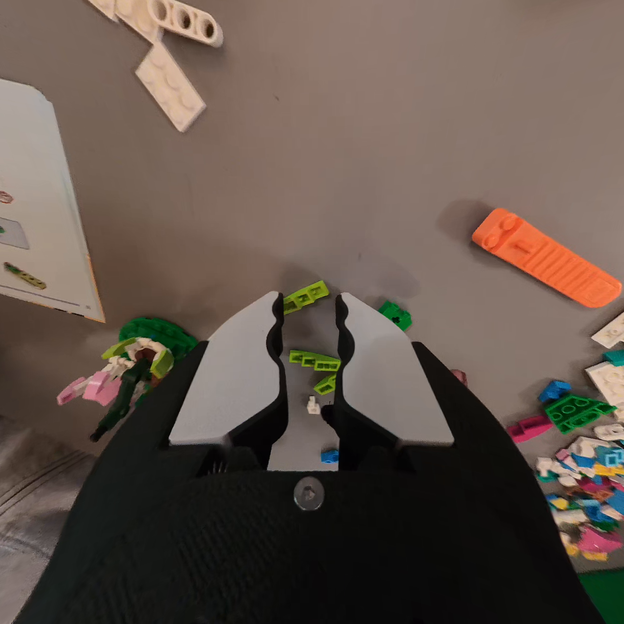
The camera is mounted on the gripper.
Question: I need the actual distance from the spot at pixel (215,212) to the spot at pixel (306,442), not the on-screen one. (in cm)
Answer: 19.0

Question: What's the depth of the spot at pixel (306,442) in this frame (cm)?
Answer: 22.3

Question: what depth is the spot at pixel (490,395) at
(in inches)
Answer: 6.6

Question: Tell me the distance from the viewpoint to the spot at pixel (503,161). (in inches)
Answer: 4.1

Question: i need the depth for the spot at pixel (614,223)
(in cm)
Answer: 11.0

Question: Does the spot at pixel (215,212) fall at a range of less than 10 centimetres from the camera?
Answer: No

